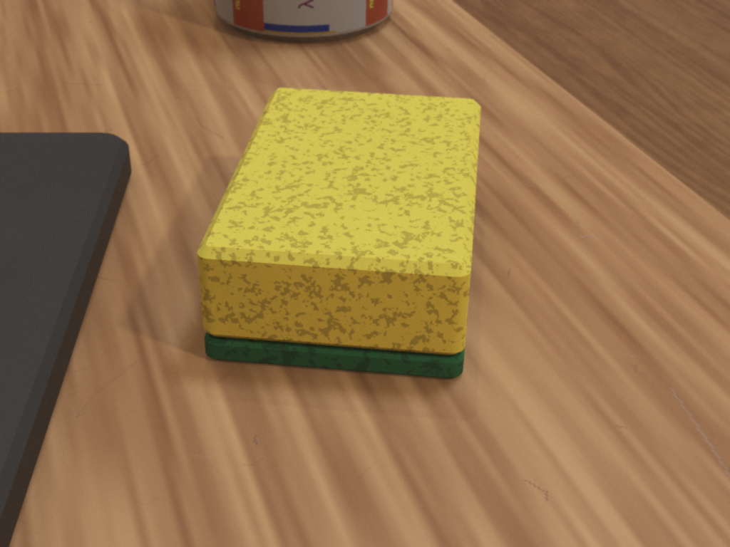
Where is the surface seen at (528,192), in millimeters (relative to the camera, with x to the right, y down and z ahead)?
(49, -24, 322)

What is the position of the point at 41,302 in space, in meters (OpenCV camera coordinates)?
(-0.075, 0.007, 0.249)

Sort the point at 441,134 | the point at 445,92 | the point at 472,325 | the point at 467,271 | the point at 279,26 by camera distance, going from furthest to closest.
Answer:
the point at 279,26
the point at 445,92
the point at 441,134
the point at 472,325
the point at 467,271

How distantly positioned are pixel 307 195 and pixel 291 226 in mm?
15

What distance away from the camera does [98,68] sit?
0.399 meters

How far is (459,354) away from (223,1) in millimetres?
236

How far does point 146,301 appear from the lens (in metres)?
0.271

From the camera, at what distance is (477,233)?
301 millimetres

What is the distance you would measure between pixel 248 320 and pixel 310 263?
0.021m

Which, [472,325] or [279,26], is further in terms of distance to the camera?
[279,26]

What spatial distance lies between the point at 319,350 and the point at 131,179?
11.0 cm

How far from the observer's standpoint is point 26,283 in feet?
0.837

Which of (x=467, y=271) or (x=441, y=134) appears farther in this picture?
(x=441, y=134)

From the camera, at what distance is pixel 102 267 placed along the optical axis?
28.4 centimetres

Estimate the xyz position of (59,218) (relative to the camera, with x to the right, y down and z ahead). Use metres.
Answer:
(-0.080, -0.014, 0.281)

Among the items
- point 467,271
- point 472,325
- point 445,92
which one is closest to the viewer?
point 467,271

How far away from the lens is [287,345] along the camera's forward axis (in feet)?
0.808

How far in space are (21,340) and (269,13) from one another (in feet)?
0.709

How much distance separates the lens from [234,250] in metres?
0.235

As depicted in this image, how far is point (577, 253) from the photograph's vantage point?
0.961 ft

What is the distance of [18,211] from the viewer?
0.933 ft

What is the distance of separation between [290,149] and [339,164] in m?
0.015
